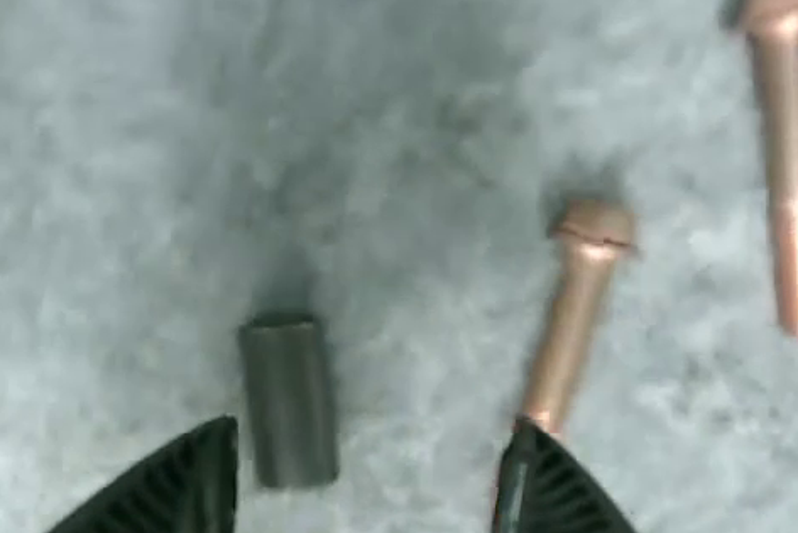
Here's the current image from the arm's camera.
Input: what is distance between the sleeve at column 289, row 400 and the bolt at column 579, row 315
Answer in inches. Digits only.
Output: 2.4
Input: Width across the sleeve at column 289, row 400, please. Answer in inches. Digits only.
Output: 0.7
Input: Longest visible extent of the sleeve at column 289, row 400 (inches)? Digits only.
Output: 1.4
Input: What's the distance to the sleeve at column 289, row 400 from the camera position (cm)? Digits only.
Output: 14.7
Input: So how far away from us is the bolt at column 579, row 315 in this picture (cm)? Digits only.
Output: 15.3
